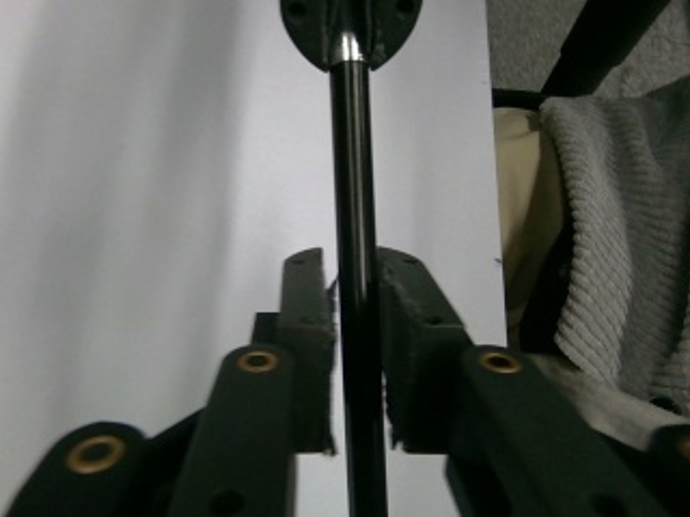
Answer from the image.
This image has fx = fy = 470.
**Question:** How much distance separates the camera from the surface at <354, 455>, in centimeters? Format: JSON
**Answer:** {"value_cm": 9.1}

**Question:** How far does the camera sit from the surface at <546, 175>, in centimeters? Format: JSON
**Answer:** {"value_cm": 32.2}

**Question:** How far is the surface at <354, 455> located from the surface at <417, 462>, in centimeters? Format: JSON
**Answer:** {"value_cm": 8.9}

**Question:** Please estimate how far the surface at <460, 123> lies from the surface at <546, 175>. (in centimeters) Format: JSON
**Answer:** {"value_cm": 14.2}

